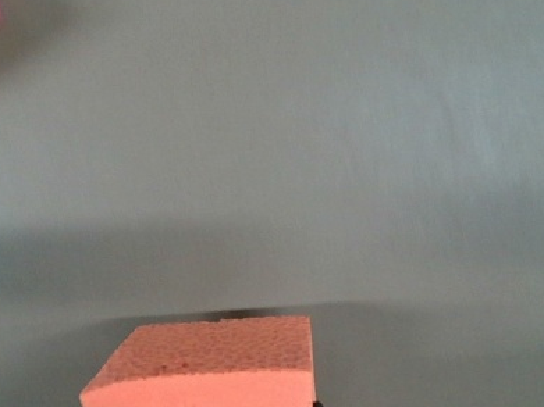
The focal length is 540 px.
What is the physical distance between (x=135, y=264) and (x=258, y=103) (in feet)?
0.272

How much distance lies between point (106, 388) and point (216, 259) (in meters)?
0.096

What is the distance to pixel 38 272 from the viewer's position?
0.218 meters

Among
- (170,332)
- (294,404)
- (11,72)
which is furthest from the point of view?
(11,72)

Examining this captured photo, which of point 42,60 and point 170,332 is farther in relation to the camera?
point 42,60

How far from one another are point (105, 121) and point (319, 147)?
8.8 cm

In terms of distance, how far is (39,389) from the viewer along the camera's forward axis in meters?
0.220

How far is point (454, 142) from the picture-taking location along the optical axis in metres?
0.222

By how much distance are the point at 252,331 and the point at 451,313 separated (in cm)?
9.7

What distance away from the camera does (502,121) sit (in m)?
0.222

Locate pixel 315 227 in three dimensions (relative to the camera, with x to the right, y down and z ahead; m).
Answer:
(0.017, 0.010, 0.221)

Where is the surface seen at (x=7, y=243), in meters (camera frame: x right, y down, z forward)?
(-0.110, 0.017, 0.218)

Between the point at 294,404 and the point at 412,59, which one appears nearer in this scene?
the point at 294,404

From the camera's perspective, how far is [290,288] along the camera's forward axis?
222 millimetres

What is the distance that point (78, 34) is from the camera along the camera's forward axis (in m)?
0.217

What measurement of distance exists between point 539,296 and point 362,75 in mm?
116

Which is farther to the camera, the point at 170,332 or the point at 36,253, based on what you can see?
the point at 36,253

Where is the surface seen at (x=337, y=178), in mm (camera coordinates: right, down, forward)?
(26, -10, 221)

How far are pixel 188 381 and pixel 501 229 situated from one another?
151 mm

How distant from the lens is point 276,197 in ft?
0.723

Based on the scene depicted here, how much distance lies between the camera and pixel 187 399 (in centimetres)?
12.9

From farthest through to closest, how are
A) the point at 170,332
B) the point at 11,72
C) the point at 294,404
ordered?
1. the point at 11,72
2. the point at 170,332
3. the point at 294,404

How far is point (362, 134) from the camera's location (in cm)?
22.1
